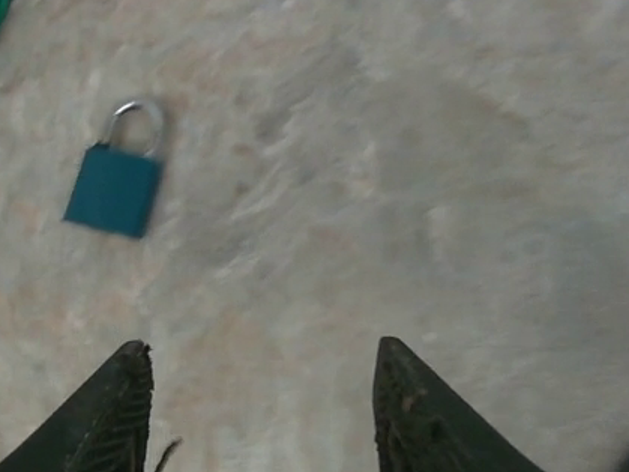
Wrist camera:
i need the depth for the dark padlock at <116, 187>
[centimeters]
25.1 cm.
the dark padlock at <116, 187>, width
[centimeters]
3.7 cm.
